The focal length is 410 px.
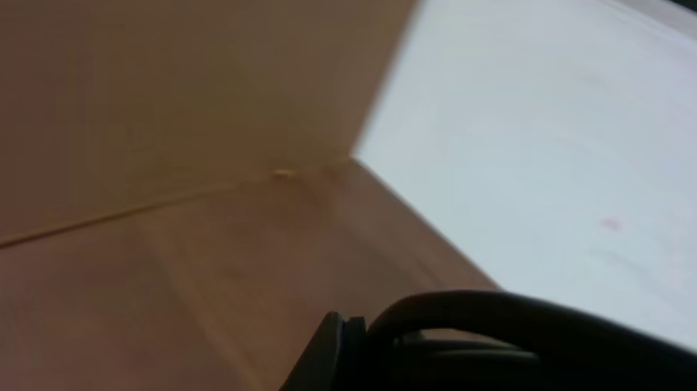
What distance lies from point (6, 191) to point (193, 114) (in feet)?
0.543

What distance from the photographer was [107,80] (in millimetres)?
353

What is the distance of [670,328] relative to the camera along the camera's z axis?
0.432 metres

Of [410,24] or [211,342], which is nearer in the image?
[211,342]

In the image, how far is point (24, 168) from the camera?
0.357 m

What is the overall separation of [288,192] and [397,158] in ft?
0.588

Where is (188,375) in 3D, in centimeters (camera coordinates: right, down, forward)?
(-12.9, 14.7, 34.4)

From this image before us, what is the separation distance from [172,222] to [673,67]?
535 millimetres

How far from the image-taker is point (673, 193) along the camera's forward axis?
1.321 ft

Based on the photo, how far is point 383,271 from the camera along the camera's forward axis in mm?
509

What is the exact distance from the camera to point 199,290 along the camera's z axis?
1.329 ft

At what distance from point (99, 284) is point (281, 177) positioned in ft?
0.861

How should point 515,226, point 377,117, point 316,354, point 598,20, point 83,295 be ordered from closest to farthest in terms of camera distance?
1. point 316,354
2. point 83,295
3. point 598,20
4. point 515,226
5. point 377,117

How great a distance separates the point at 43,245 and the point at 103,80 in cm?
16.2

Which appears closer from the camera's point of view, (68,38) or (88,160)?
(68,38)

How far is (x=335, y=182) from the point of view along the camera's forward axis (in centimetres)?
61.7

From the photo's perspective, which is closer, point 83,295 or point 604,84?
point 83,295

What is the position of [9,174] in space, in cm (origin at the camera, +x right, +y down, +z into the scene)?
(-27.8, -1.7, 35.3)

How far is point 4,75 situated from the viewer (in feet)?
1.006

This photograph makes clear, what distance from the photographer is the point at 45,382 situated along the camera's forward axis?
308 millimetres

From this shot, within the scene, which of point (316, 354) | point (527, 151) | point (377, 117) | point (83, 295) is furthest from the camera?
point (377, 117)

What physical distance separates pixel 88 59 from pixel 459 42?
40.5cm

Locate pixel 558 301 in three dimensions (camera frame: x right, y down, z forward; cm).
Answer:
(26.9, 13.6, 51.2)
